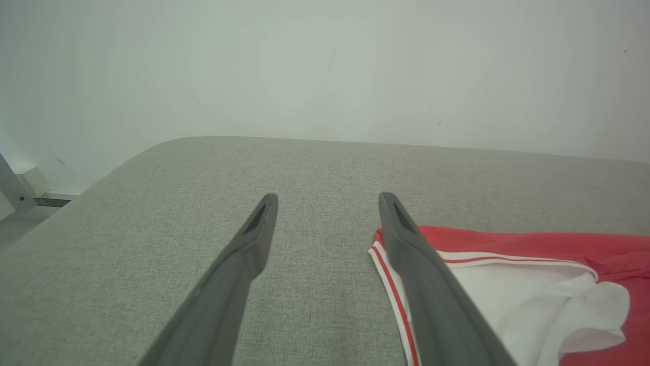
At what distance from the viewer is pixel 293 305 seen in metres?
0.182

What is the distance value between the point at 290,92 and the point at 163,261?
455 millimetres

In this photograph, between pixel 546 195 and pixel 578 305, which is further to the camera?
pixel 546 195

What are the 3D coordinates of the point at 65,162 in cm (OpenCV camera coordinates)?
(-72.8, -8.6, 65.9)

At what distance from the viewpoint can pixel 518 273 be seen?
183 millimetres

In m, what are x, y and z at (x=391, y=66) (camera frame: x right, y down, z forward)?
(0.144, -0.274, 0.526)

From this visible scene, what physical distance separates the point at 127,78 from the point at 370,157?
1.918 ft

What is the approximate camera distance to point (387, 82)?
54.4 centimetres

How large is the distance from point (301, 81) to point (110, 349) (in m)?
0.533

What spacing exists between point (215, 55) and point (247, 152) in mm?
287

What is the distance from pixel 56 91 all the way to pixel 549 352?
94.8 cm

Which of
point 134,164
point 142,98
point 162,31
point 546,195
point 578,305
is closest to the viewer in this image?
point 578,305

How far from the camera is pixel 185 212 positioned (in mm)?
261

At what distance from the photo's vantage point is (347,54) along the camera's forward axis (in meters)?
0.516

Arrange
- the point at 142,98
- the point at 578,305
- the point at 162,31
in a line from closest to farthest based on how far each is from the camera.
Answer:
the point at 578,305, the point at 162,31, the point at 142,98

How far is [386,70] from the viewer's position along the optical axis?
532 mm

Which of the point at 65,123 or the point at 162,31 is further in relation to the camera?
the point at 65,123

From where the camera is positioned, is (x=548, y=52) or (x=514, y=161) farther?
(x=548, y=52)

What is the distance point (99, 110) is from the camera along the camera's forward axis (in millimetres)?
582

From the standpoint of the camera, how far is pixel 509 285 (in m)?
0.177

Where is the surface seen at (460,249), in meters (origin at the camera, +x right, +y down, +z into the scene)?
(0.114, 0.047, 0.205)

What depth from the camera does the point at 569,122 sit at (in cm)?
57.8

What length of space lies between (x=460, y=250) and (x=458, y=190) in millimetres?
121
